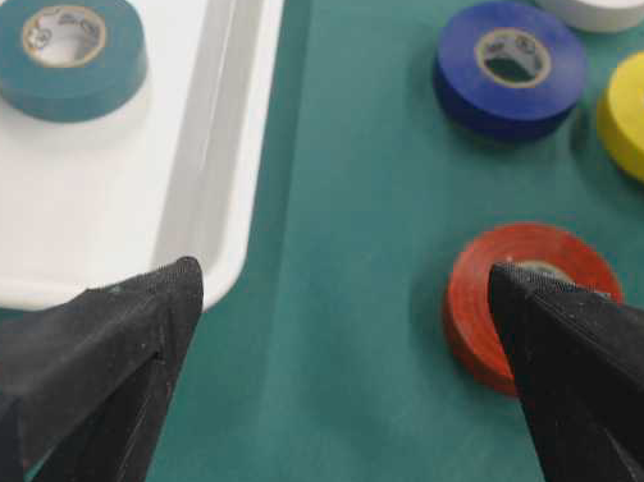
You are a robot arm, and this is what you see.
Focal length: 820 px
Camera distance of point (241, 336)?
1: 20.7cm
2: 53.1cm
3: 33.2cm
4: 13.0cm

3: 33.2cm

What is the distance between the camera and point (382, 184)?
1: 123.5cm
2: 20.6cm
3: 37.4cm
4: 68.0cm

3: 37.4cm

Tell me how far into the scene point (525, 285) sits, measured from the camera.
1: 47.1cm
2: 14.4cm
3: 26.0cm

2: 14.4cm

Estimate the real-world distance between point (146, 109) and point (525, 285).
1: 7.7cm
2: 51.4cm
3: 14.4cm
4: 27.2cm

4: 27.2cm

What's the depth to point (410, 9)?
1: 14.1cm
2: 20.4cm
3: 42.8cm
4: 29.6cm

3: 42.8cm

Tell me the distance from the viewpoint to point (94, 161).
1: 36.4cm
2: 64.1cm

1: 36.4cm

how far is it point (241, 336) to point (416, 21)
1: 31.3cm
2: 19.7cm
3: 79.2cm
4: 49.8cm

2: 19.7cm

